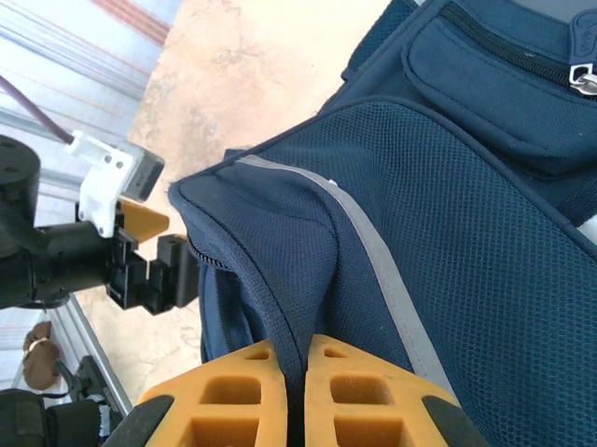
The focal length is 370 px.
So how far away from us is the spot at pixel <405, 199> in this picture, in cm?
That's 14.3 centimetres.
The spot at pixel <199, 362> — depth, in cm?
Approximately 39.4 centimetres.
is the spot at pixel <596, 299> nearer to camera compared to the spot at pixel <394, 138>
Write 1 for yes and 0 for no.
1
